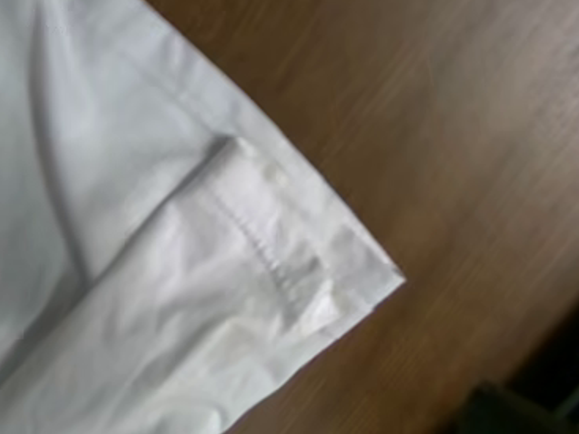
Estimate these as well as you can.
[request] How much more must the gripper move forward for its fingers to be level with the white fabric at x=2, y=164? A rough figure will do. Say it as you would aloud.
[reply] thirteen centimetres
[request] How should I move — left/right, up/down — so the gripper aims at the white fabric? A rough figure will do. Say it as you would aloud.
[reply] left nine centimetres, then up zero centimetres
